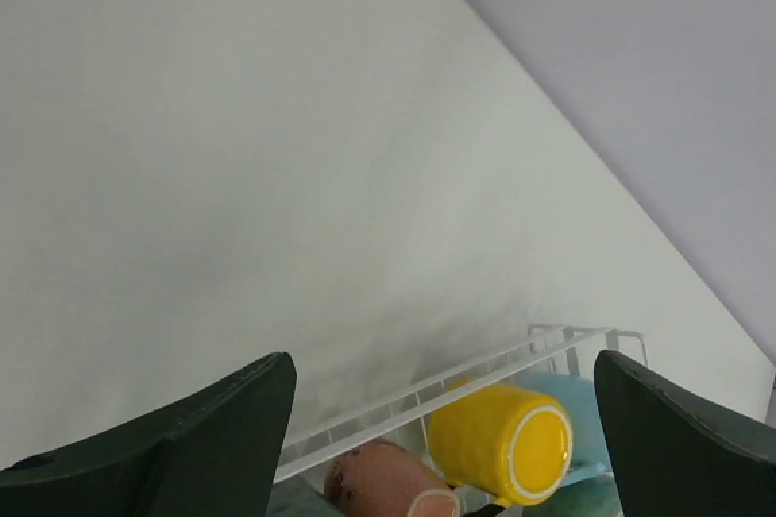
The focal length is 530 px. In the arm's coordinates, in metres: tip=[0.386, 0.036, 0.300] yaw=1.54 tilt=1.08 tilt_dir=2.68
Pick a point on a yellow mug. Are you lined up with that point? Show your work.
Yellow mug: pixel (502, 440)
Spot straight below the gripper: (202, 342)
Gap right in the image ≈ 0.169 m
Gap up in the image ≈ -0.070 m
Image right, in the arm's axes = (cos(yaw), sin(yaw)) = (cos(1.54), sin(1.54)) = (0.031, 1.000)
Image up, in the arm's axes = (-sin(yaw), cos(yaw)) = (-1.000, 0.031)
Move = gap right × image right + gap up × image up = 0.169 × (0.031, 1.000) + (-0.070) × (-1.000, 0.031) = (0.075, 0.167) m
Goal = tip + move = (0.386, 0.036) + (0.075, 0.167) = (0.461, 0.203) m
Distance to move = √(0.075² + 0.167²) = 0.183 m
Lined up (within 0.02 m)? 0.183 ≥ 0.02, so no
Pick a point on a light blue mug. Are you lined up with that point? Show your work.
Light blue mug: pixel (571, 390)
Spot straight below the gripper: (202, 342)
Gap right in the image ≈ 0.272 m
Gap up in the image ≈ -0.045 m
Image right, in the arm's axes = (cos(yaw), sin(yaw)) = (cos(1.54), sin(1.54)) = (0.031, 1.000)
Image up, in the arm's axes = (-sin(yaw), cos(yaw)) = (-1.000, 0.031)
Move = gap right × image right + gap up × image up = 0.272 × (0.031, 1.000) + (-0.045) × (-1.000, 0.031) = (0.053, 0.271) m
Goal = tip + move = (0.386, 0.036) + (0.053, 0.271) = (0.439, 0.307) m
Distance to move = √(0.053² + 0.271²) = 0.276 m
Lined up (within 0.02 m)? 0.276 ≥ 0.02, so no
